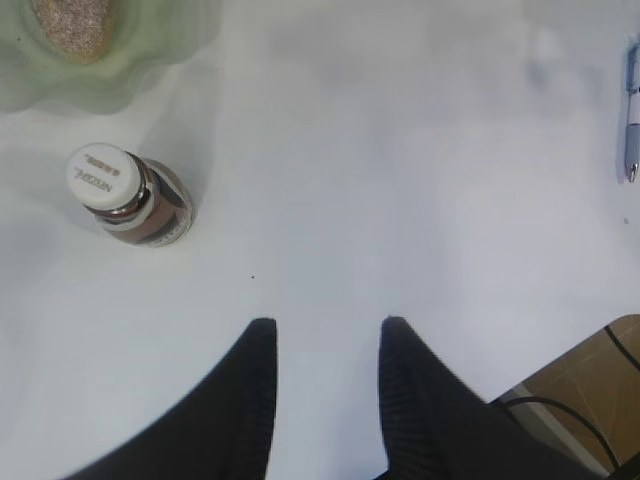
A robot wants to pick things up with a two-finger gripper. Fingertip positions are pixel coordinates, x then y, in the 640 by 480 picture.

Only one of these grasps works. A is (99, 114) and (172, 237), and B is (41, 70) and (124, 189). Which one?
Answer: A

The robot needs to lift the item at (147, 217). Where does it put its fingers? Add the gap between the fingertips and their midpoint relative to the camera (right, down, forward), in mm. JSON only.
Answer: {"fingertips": [[91, 236], [158, 147]], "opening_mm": 59, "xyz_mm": [-106, -17, 269]}

